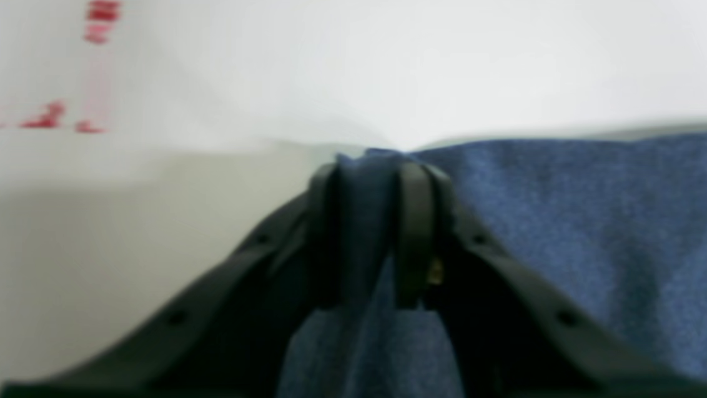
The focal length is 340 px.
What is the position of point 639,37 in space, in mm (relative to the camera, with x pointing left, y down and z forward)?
(-103, -58, 115)

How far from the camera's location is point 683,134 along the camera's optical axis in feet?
0.375

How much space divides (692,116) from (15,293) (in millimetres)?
241

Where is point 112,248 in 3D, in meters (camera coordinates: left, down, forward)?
(0.079, 0.016, 0.116)

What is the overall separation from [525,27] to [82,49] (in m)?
0.150

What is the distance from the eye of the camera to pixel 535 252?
0.366ft

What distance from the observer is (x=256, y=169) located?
116mm

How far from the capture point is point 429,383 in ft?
0.348

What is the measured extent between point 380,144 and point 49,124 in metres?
0.109

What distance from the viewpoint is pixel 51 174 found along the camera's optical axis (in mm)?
116

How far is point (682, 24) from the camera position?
115mm

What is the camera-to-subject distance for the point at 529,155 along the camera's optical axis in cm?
11.3

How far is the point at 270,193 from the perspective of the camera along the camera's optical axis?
0.115 meters

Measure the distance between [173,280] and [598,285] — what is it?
0.144 metres

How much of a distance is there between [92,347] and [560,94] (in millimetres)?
180

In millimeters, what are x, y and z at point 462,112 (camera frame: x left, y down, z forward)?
(-38, -30, 115)

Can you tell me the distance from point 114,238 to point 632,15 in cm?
19.5

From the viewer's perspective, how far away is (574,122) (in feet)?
0.376
